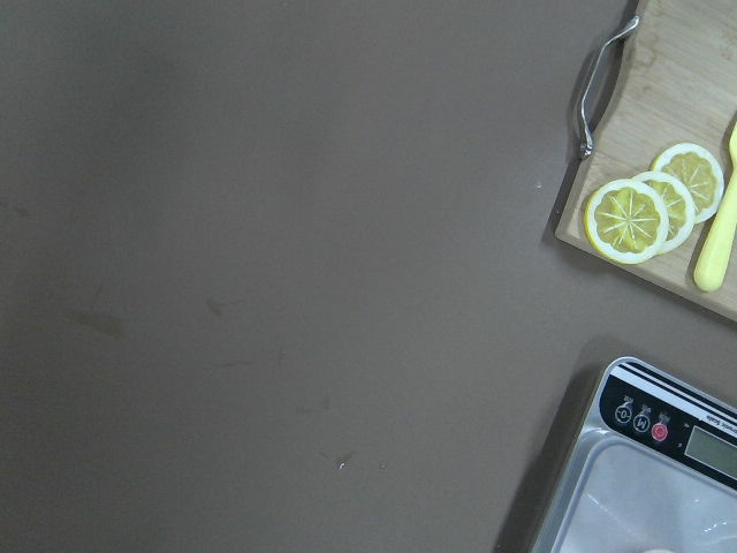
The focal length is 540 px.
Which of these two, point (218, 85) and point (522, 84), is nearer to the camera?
point (218, 85)

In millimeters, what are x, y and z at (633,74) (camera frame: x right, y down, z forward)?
(190, -147, 383)

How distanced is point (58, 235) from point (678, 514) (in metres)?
0.43

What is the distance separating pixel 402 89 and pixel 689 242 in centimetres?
23.1

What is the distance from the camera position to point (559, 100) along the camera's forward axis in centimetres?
39.1

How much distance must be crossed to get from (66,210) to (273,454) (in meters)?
0.20

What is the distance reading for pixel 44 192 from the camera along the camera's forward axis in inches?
13.13

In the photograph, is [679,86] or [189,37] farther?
[679,86]

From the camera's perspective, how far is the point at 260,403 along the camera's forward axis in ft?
1.13

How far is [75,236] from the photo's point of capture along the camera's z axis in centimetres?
33.5

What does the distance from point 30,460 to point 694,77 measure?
517 millimetres

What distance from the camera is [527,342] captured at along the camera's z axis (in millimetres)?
375

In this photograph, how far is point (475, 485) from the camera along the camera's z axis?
36.2 centimetres

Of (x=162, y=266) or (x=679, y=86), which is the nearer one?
(x=162, y=266)

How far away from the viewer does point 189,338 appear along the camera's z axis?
341mm

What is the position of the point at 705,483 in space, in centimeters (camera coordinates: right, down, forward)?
(22.0, 13.3, 34.8)

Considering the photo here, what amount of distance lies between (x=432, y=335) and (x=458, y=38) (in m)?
0.21

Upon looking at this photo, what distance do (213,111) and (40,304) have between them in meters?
0.16

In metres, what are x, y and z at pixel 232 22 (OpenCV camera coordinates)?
(-0.092, -0.173, 0.359)

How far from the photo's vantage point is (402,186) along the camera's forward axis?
1.210 ft

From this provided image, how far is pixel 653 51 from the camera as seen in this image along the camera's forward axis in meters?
0.39
